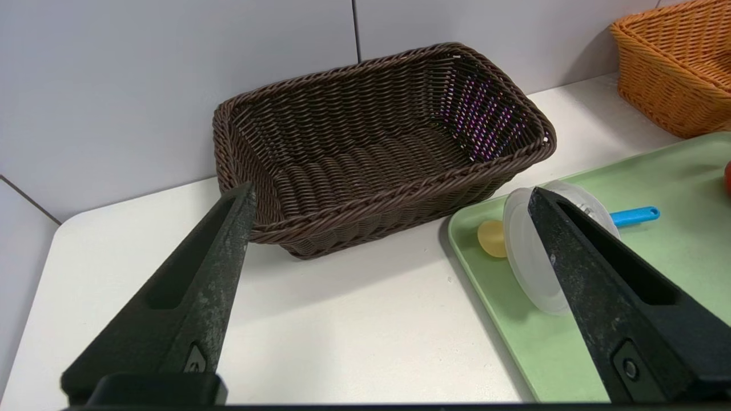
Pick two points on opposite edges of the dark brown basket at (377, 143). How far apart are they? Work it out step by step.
Physical span ≈ 18.9 cm
Edge pixels: (358, 64), (407, 228)
Apparent span = √((407 - 358)² + (228 - 64)²) = 171 px
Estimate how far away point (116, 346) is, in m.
0.064
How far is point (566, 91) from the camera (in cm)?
52.4
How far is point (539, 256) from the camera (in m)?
0.308
